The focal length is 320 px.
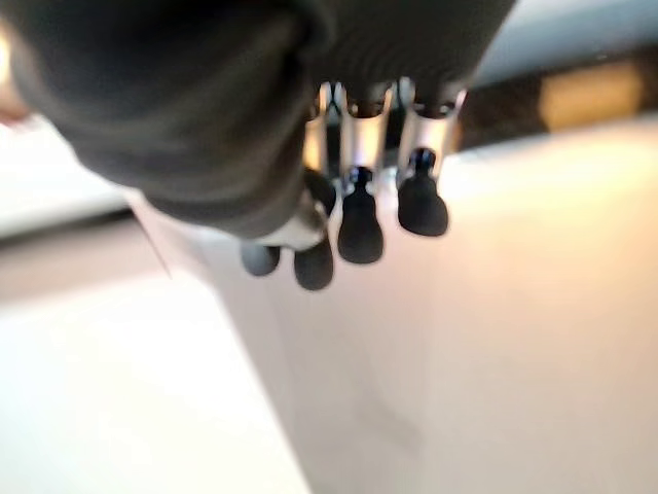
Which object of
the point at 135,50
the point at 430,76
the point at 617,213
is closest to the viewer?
the point at 135,50

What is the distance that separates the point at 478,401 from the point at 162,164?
255mm

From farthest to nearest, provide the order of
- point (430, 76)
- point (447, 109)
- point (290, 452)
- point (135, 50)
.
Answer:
point (290, 452) → point (447, 109) → point (430, 76) → point (135, 50)

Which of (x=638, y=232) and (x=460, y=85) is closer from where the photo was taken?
(x=460, y=85)

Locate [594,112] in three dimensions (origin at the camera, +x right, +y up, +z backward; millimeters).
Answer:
(154, 82, -177)

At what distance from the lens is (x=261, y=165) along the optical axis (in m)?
0.065

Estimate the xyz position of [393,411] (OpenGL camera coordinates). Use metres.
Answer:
(0.059, -0.110, -0.242)

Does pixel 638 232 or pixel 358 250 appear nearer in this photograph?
pixel 358 250

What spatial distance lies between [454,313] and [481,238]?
52mm

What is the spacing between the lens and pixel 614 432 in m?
0.228

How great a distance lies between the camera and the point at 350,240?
0.397 ft

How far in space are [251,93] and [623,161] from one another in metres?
0.226

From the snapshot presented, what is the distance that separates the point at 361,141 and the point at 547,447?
265mm

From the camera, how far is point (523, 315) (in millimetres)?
211

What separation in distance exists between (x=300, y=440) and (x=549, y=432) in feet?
0.599

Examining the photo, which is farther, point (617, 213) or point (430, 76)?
point (617, 213)

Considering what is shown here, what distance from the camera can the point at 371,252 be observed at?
12.0 cm

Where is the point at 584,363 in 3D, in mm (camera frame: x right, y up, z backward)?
(180, -67, -215)

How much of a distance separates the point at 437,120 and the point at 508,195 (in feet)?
0.378

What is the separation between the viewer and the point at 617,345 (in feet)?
0.686

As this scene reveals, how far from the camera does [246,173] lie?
0.063 m

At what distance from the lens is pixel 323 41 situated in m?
0.056

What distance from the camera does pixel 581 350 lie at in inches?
8.38
